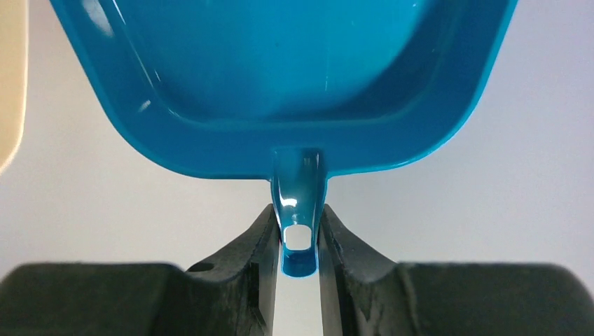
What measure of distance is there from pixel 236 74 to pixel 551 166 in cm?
22.5

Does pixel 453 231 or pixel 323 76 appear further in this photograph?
pixel 453 231

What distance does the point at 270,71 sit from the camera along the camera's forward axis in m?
0.109

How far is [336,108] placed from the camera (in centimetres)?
11.4

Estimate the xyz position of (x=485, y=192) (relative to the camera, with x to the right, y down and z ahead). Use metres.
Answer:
(0.135, 0.016, 0.219)

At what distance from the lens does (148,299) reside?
0.032 metres

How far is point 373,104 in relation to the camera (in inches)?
4.43

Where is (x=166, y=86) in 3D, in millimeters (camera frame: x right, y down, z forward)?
(-48, -30, 108)

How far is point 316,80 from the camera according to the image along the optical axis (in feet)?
0.363

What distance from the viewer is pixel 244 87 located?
0.111m

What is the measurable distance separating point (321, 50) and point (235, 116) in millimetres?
40

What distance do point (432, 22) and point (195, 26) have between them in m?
0.079

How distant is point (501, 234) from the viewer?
0.231 m

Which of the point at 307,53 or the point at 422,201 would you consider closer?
the point at 307,53

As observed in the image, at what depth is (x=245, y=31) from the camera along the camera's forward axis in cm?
10.3

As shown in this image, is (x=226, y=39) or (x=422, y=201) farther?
(x=422, y=201)

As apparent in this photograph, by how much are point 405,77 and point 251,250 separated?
0.079 meters
